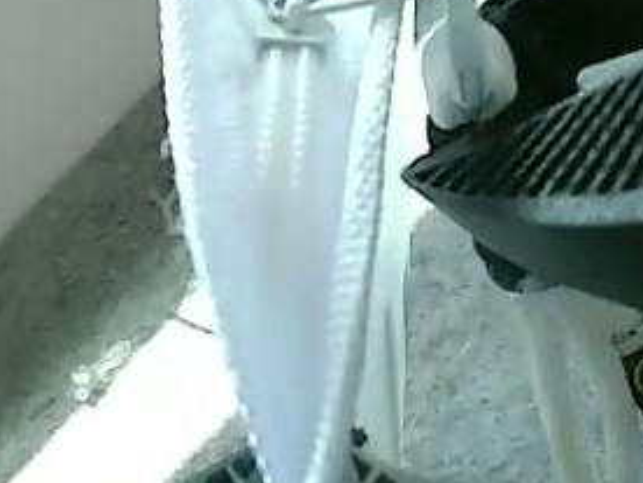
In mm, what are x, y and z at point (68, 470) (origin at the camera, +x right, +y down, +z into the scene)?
(-92, 83, 381)

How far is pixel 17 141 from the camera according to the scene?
0.497 meters

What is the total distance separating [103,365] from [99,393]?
1.2 cm

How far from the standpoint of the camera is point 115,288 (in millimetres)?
437

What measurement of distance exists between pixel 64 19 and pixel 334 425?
0.404 meters

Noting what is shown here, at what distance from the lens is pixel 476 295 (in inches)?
13.55

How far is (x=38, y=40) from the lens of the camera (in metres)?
0.487

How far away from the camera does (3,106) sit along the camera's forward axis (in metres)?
0.487

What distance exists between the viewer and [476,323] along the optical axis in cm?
33.7

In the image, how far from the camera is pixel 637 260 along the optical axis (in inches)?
4.04

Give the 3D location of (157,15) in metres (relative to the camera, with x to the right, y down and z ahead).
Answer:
(-0.080, -0.109, 0.518)

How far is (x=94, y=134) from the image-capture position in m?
0.518

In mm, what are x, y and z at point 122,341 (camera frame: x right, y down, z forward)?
(-78, 39, 412)

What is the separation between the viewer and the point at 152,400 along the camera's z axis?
384 mm

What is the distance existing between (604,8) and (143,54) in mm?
398
